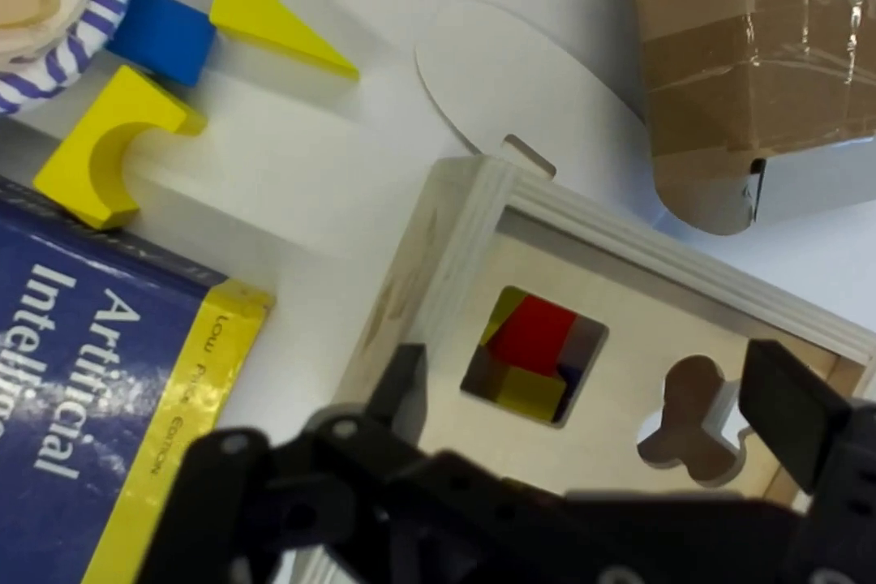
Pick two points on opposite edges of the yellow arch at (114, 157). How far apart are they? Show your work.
Actual size ~ 6.1 cm
Edges: (72, 212), (166, 91)
Size in the image = sqrt((166 - 72)**2 + (212 - 91)**2) = 153 px
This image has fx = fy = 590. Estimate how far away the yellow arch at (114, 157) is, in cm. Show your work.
Distance = focal length * actual size / size in the image = 590 * 6.1 / 153 = 23.5 cm
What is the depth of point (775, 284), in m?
0.316
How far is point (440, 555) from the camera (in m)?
0.100
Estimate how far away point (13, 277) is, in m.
0.224
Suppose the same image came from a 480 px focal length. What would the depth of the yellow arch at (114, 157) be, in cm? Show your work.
Distance = focal length * actual size / size in the image = 480 * 6.1 / 153 = 19.1 cm
